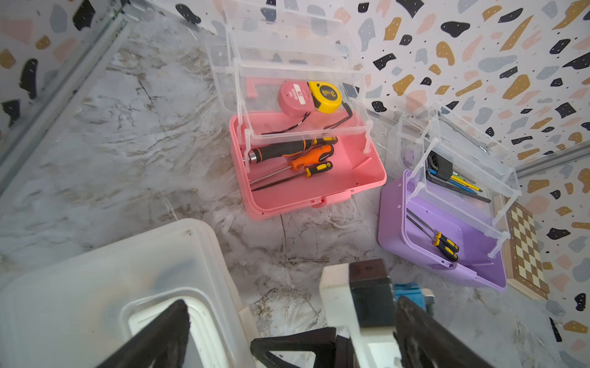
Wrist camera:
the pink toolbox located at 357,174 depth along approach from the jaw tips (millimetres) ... 358
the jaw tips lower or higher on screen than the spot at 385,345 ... higher
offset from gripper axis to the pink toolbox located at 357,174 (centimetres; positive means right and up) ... (+14.4, -8.5)
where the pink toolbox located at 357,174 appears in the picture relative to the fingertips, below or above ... above
